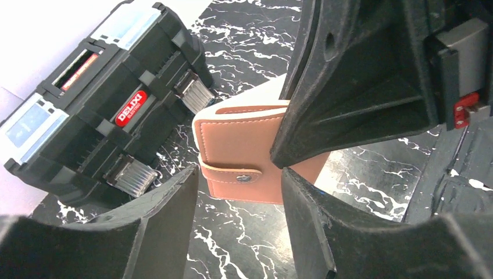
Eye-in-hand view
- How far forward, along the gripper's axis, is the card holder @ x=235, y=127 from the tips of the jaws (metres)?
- About 0.006m
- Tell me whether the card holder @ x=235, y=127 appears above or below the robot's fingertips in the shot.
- Above
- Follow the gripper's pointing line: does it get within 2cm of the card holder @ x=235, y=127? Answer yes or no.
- No
